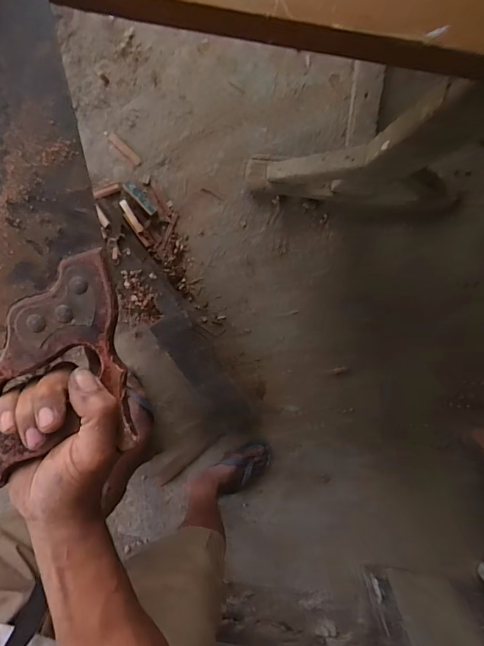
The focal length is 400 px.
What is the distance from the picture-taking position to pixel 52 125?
0.283 meters

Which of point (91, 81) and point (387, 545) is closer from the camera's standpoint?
point (91, 81)

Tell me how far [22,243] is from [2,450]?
0.149m

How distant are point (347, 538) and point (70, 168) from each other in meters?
1.250

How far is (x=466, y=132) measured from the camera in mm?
553

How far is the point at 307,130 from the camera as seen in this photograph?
1064 mm

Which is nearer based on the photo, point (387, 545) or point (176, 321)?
point (176, 321)

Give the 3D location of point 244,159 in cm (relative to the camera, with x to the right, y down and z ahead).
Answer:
(0.7, -43.2, 105.8)

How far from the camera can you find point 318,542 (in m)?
1.206

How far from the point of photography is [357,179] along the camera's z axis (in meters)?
0.884

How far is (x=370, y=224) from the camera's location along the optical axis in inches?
43.68

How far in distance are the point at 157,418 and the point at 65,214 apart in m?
0.911

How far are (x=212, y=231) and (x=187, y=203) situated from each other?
0.097m

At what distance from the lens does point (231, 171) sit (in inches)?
42.11

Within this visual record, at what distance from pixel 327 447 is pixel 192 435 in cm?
39.5

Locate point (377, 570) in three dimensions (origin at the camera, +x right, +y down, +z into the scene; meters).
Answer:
(0.387, 0.706, 1.144)

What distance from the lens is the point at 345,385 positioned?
4.358ft

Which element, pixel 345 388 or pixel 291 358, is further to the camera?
pixel 345 388

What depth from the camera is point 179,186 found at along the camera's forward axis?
1.065 m

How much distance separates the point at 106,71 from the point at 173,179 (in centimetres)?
31.7

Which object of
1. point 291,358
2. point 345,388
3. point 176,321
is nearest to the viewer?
point 176,321

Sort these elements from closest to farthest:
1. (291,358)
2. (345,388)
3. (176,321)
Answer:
(176,321)
(291,358)
(345,388)

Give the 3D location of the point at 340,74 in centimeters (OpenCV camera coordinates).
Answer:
(25.5, -64.3, 103.9)
